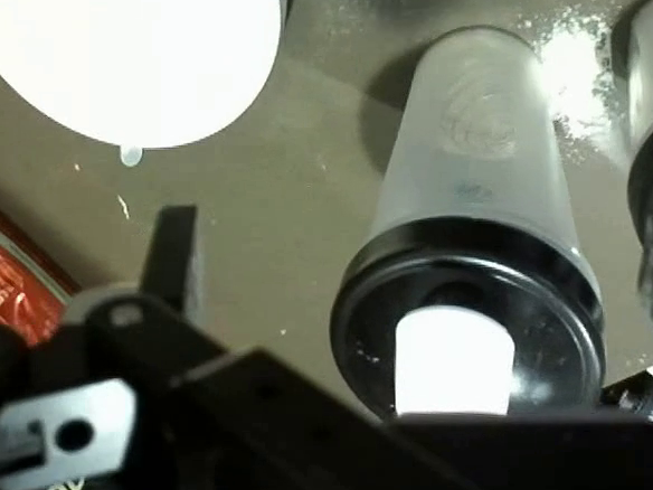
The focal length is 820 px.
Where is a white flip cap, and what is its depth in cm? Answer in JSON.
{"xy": [454, 342], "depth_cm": 24.9}
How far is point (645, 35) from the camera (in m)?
0.381
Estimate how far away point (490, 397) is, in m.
0.254
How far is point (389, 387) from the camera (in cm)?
29.0
